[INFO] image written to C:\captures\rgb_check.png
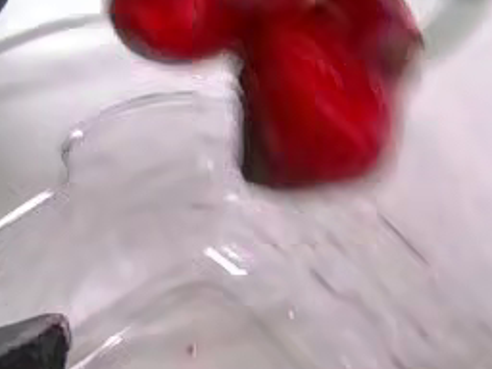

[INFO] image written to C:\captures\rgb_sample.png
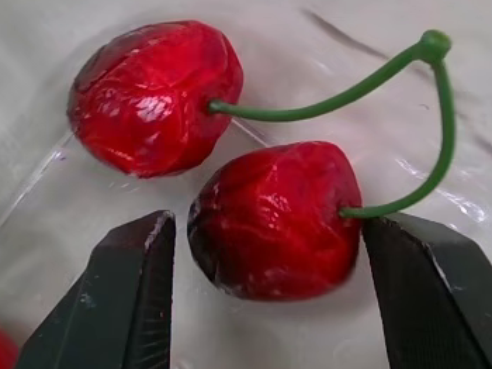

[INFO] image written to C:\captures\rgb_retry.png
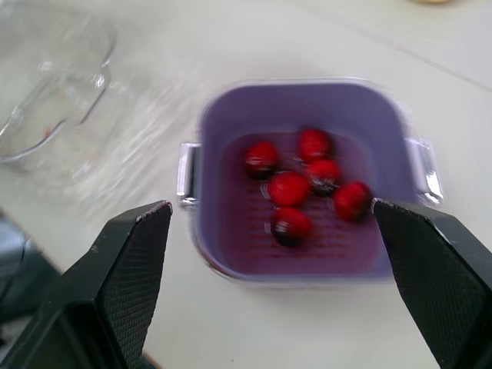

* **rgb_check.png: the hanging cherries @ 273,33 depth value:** 10.8 centimetres.
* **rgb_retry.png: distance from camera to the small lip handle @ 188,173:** 19.7 centimetres.
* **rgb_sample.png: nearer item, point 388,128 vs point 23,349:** Point 23,349.
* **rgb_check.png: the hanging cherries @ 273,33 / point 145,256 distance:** 16.3 centimetres.
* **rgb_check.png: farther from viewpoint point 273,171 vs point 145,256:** Point 145,256.
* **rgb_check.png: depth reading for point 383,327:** 24.3 centimetres.
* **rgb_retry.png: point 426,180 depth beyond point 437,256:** 12.0 centimetres.
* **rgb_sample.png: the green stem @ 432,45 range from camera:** 9.5 centimetres.
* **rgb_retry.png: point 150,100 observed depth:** 31.7 centimetres.
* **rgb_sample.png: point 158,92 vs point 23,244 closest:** Point 158,92.
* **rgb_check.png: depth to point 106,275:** 25.5 centimetres.
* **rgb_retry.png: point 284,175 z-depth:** 23.6 centimetres.
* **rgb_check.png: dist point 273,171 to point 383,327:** 14.9 centimetres.
